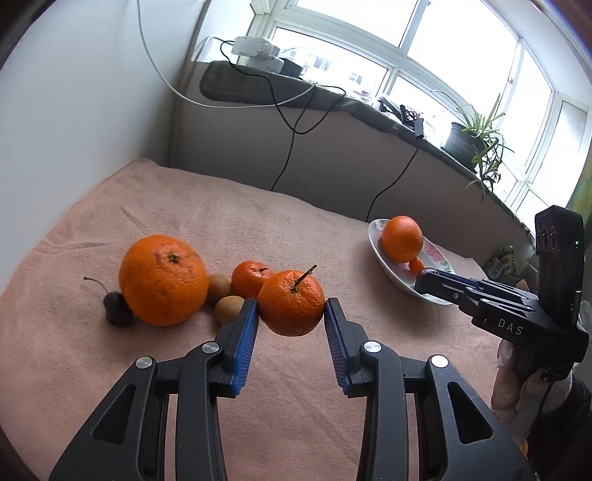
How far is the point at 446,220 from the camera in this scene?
1.861 ft

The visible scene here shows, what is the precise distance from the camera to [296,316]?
0.349 ft

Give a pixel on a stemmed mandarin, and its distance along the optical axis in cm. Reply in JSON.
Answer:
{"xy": [290, 303], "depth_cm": 10.7}

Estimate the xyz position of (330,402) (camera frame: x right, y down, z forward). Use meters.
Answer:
(0.030, 0.122, 0.146)

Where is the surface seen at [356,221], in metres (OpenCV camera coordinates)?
(0.115, -0.045, 0.393)

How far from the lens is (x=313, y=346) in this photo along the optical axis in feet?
0.604

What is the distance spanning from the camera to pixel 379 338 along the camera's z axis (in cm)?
21.2

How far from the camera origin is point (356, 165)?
466 mm

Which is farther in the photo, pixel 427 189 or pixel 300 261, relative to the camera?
pixel 427 189

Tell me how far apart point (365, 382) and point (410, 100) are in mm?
1433

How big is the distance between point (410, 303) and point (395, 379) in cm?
24.8

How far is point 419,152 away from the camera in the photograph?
0.446 metres

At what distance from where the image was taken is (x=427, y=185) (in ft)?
1.630

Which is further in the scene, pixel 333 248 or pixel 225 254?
pixel 333 248

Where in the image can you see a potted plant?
[470, 138]

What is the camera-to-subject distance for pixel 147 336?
0.455 ft

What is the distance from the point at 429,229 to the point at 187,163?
0.676 m

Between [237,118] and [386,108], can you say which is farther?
[386,108]

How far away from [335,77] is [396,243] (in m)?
1.126
